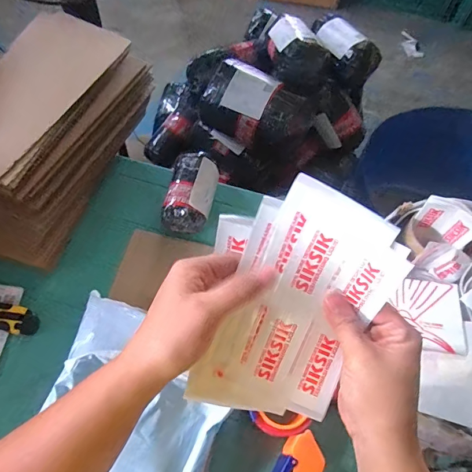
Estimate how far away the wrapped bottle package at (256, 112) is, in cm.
87.2
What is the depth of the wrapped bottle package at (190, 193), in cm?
68.4
